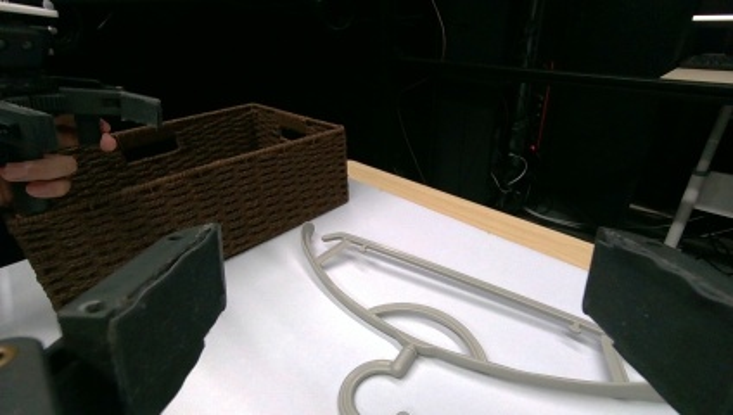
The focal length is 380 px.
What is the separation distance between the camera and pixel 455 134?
1510 millimetres

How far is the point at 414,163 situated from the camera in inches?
62.45

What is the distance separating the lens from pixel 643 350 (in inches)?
2.94

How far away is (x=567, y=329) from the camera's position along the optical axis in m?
0.350

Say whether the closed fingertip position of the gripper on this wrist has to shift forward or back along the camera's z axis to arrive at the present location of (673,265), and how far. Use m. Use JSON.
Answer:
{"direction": "back", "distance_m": 0.042}

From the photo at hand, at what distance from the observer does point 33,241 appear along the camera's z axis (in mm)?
327

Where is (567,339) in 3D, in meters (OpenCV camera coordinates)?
(0.184, 0.121, 0.339)

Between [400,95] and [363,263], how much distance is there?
107.8cm

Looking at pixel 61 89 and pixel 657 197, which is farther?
pixel 657 197

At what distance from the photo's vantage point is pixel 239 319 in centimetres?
38.1

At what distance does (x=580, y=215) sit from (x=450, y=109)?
0.731m

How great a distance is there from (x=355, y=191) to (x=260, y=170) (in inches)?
7.77

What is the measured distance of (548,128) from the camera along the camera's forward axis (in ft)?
5.318

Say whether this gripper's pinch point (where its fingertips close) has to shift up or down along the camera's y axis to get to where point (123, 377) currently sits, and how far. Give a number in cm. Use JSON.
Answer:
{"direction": "down", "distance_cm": 2.0}

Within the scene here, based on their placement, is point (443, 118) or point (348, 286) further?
point (443, 118)

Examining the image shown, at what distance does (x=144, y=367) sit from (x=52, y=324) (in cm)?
45.7

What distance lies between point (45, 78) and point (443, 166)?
4.711 feet

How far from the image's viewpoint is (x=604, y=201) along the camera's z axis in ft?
4.833

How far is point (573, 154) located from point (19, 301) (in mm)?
1705

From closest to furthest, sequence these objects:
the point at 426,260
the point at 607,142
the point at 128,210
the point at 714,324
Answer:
1. the point at 714,324
2. the point at 128,210
3. the point at 426,260
4. the point at 607,142

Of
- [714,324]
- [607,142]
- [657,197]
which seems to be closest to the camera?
[714,324]

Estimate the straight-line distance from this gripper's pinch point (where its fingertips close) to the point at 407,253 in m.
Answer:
0.348

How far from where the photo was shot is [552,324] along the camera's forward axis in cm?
35.7

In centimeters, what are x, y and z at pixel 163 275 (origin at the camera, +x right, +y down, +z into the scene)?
(-3.6, 1.2, 6.7)

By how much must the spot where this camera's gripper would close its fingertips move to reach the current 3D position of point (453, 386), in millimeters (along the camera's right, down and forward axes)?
(63, 139, 192)

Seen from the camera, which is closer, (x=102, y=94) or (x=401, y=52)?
(x=102, y=94)

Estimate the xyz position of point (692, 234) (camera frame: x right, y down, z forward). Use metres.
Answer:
(1.468, 0.122, 1.676)
